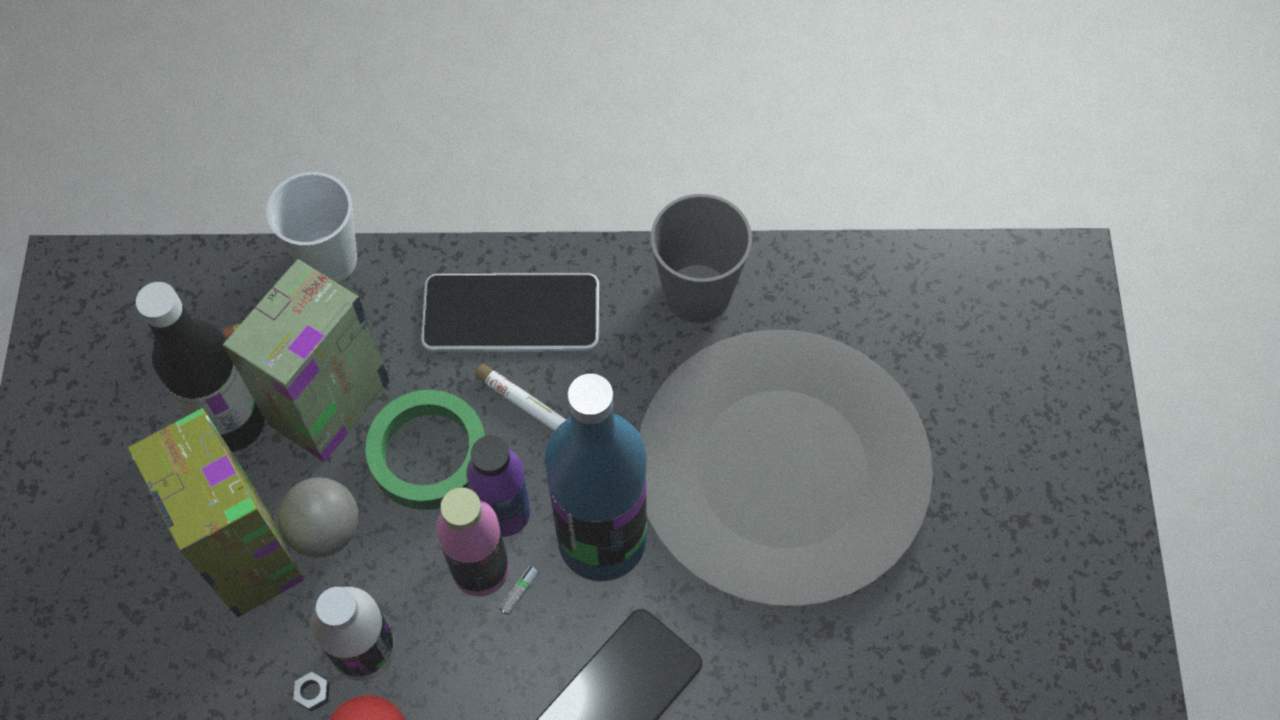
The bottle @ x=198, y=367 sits one hundred twenty-one centimetres from the camera.
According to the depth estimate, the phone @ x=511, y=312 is one hundred thirty-nine centimetres from the camera.
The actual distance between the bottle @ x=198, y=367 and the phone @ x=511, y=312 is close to thirty centimetres.
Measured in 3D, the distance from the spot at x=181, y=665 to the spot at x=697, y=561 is forty-four centimetres.
